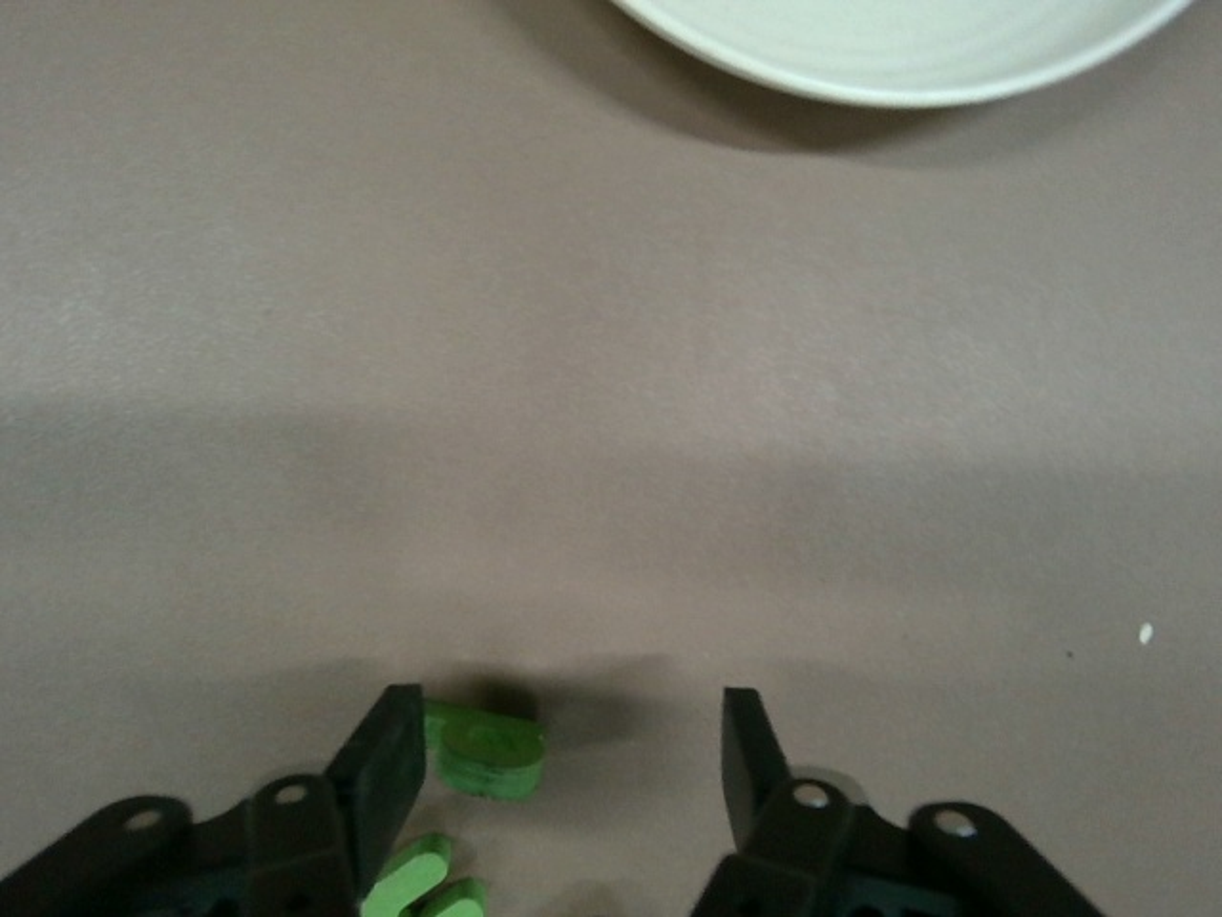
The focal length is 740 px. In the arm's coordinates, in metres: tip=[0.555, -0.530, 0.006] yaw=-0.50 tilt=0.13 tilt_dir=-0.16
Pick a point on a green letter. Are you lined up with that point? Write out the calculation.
Green letter: at (482, 747)
Going straight down, the gripper lands at: (567, 722)
Gap right in the picture: about -0.019 m
Gap up in the picture: about 0.002 m
Picture right, in the arm's axes = (cos(yaw), sin(yaw)) = (cos(-0.50), sin(-0.50)) = (0.878, -0.479)
Picture up, in the arm's axes = (-sin(yaw), cos(yaw)) = (0.479, 0.878)
Move = gap right * picture right + gap up * picture up = -0.019 * (0.878, -0.479) + 0.002 * (0.479, 0.878) = (-0.016, 0.011) m
New position = tip + move = (0.555, -0.530) + (-0.016, 0.011) = (0.539, -0.519) m
Distance to move = sqrt((-0.016)^2 + 0.011^2) = 0.019 m
Lined up (within 0.02 m)? 0.019 < 0.02, so yes
